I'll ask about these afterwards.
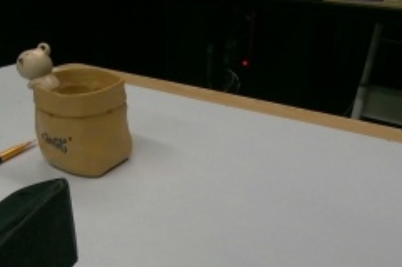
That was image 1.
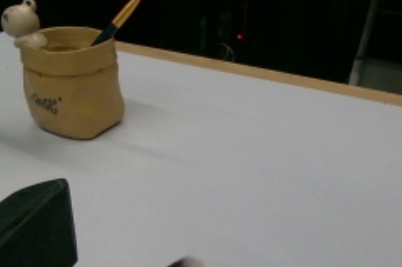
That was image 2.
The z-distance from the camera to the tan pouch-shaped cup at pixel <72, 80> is 28.1 centimetres.
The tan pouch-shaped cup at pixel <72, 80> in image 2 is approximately 7.9 centimetres in width.
